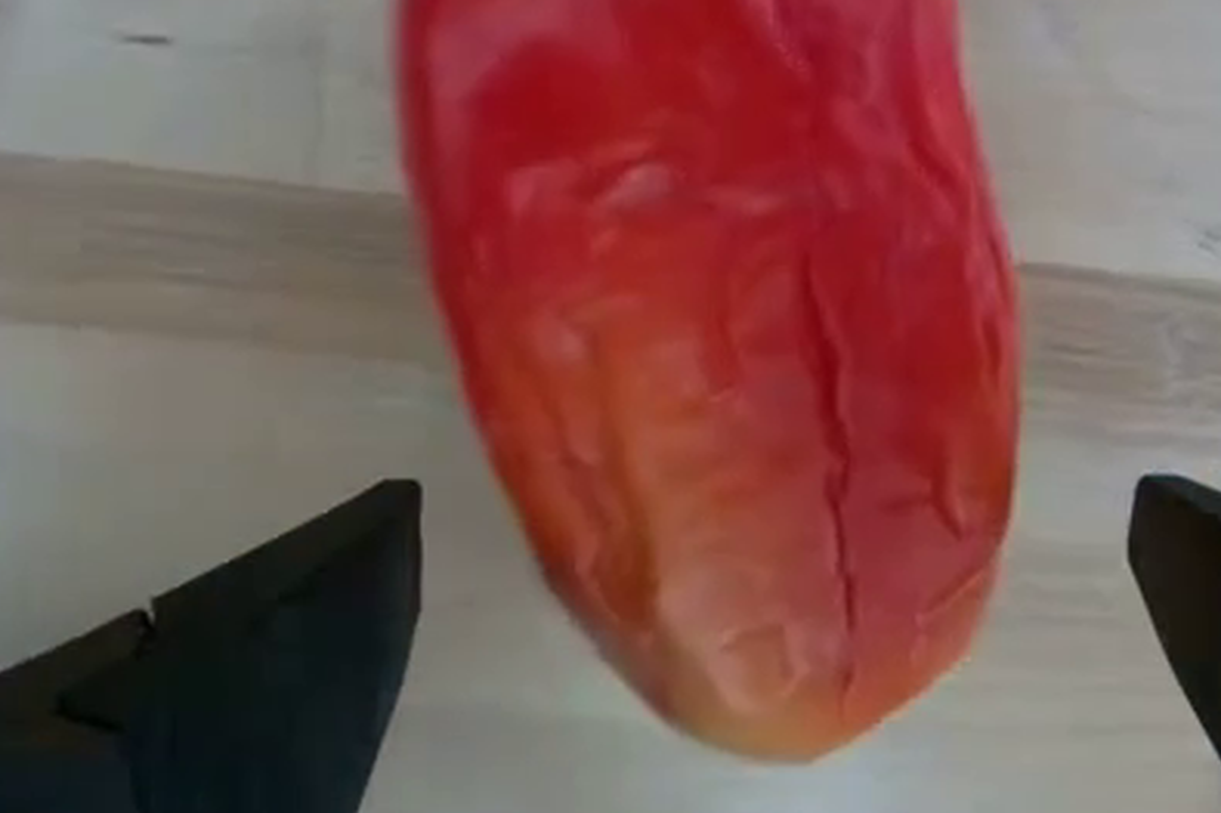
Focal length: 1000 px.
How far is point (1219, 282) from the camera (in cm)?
13.9
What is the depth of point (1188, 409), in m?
0.15
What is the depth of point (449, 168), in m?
0.09
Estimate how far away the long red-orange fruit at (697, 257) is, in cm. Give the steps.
True size ≈ 5.0 cm
Opposite edges: (444, 310), (992, 196)
Size in pixels = √((992 − 444)² + (310 − 196)²) = 560 px
Distance from the camera = focal length × true size ÷ size in pixels = 1000 × 5.0 ÷ 560 = 8.9 cm
